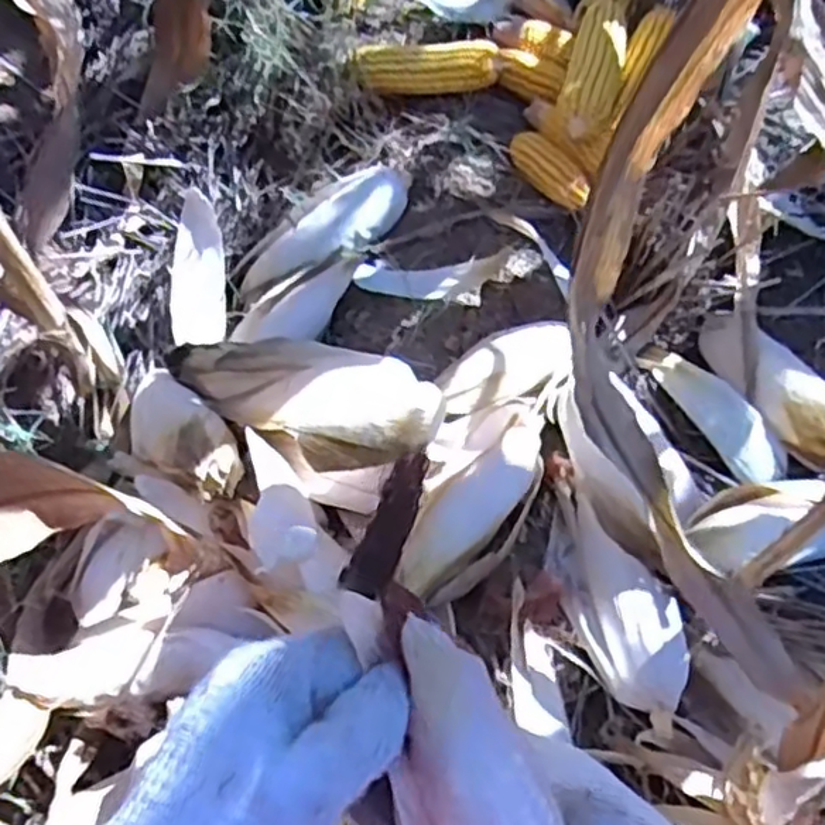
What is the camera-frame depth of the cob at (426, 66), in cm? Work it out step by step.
Edge pixels: (356, 72), (499, 64)
Real size across the line of sight: about 15.9 cm
Size in pixels = sqrt((499 - 356)^2 + (72 - 64)^2) = 143 px
Focal length: about 840 px
Depth = focal length * real size / size in pixels = 840 * 15.9 / 143 = 93.4 cm
